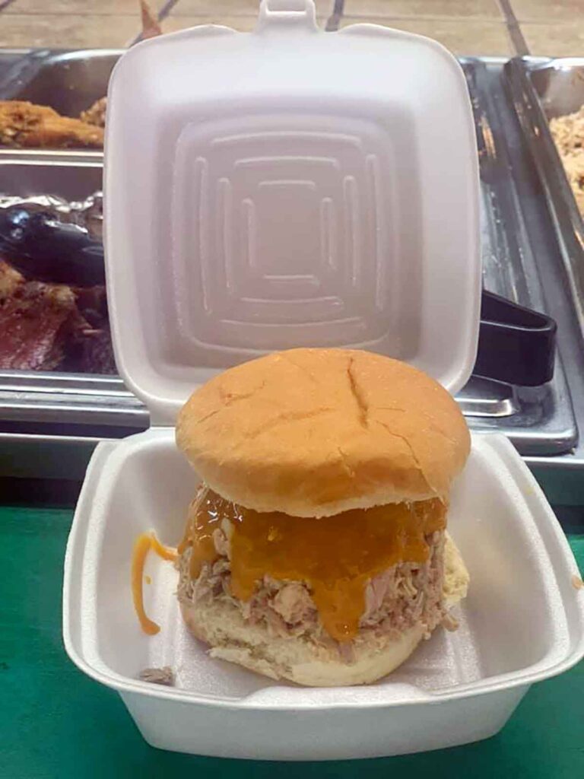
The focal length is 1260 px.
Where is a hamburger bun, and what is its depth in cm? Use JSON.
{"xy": [324, 433], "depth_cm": 43.0}
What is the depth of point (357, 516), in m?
0.443
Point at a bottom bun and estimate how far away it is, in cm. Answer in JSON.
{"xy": [304, 650], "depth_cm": 44.3}
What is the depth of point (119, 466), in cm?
49.0
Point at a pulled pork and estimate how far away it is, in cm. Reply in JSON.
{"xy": [299, 609], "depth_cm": 44.1}
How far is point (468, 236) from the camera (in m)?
0.532
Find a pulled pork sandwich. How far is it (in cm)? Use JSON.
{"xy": [322, 515], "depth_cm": 42.3}
